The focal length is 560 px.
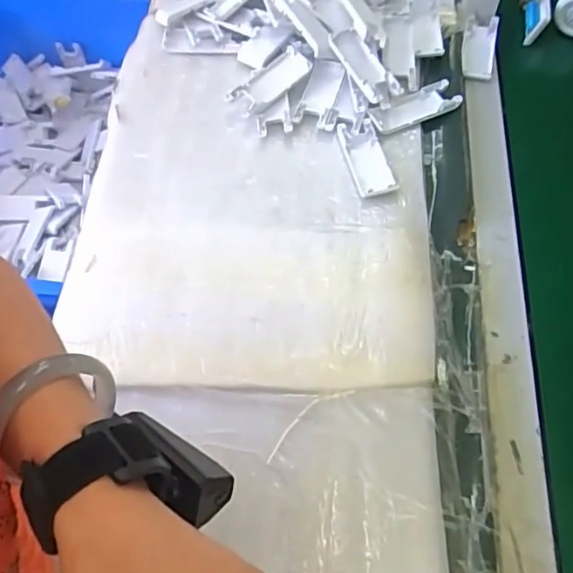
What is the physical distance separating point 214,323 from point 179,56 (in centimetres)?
37.8

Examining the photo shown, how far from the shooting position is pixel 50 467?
23.9cm

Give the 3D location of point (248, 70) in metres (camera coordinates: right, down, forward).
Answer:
(-0.047, -0.264, 0.687)

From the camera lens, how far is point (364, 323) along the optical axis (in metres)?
0.522

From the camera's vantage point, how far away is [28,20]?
926 millimetres

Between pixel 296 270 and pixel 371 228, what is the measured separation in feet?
0.310

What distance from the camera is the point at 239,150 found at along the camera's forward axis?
631 millimetres

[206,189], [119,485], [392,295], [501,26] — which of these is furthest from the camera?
[501,26]

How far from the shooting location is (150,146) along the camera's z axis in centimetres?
63.0

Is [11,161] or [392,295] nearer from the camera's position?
[392,295]

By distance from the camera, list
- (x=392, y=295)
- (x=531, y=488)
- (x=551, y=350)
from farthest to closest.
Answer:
(x=551, y=350), (x=392, y=295), (x=531, y=488)

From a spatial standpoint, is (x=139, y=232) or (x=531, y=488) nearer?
(x=531, y=488)

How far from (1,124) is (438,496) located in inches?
35.17

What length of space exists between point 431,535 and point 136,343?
0.297 meters

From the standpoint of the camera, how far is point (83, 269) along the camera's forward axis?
1.795ft

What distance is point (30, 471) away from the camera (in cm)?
23.8

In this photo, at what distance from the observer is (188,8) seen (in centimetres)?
72.8

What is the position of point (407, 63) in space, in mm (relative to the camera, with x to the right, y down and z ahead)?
(147, -270, 680)

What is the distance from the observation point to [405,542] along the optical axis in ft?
1.433

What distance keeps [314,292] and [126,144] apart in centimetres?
28.3

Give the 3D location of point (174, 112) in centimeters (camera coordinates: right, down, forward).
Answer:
(-13.0, -20.2, 65.5)

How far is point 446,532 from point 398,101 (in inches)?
18.11

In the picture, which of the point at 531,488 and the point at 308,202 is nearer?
the point at 531,488
